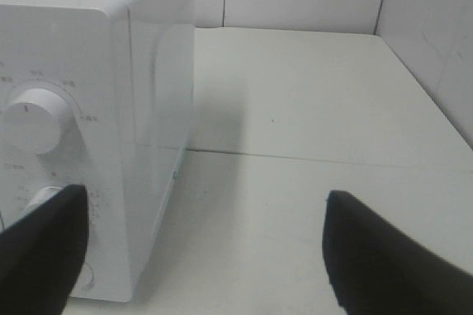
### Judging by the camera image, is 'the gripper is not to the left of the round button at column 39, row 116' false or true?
true

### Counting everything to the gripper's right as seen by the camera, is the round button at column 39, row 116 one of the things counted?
no

